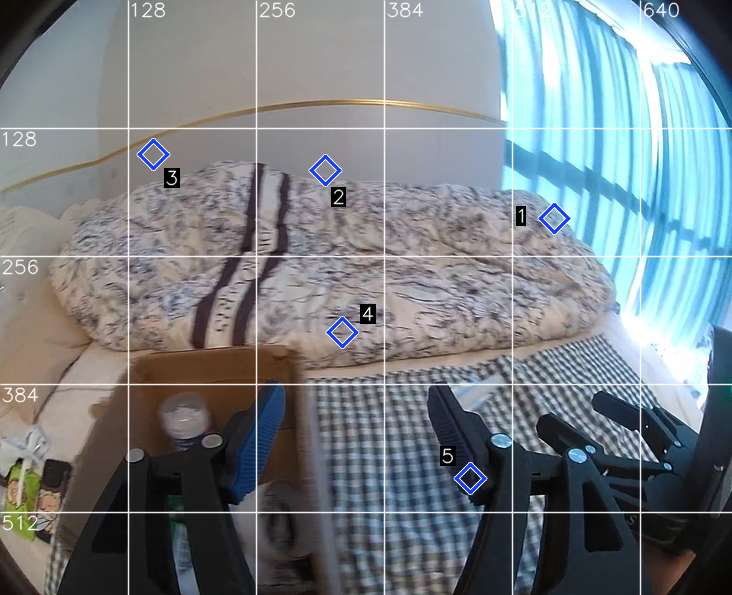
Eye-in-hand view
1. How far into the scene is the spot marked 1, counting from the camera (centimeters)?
It's 69.4 centimetres away.
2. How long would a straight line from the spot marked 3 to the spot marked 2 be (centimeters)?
Close to 86.1 centimetres.
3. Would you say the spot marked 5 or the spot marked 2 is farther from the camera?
It's the spot marked 2.
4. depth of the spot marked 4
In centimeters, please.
47.3 centimetres or so.
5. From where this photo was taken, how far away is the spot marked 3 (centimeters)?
The depth is 92.1 centimetres.
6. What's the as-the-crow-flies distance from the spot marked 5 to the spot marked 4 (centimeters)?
About 41.1 centimetres apart.
